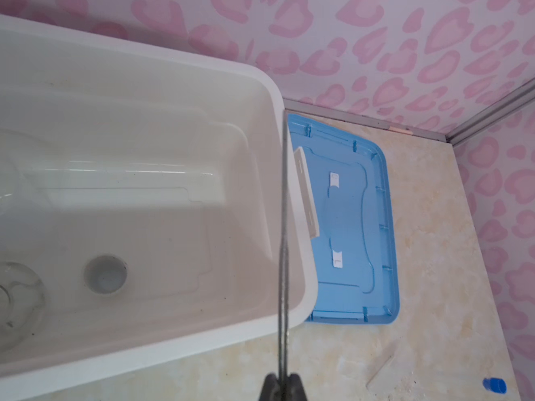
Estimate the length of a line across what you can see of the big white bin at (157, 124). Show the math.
Real span ≈ 23.6 cm
Edge pixels: (92, 34), (92, 380)
Span in the image = 380 - 34 = 346 px
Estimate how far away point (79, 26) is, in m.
0.360
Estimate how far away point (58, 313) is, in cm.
29.5
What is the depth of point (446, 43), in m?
0.463
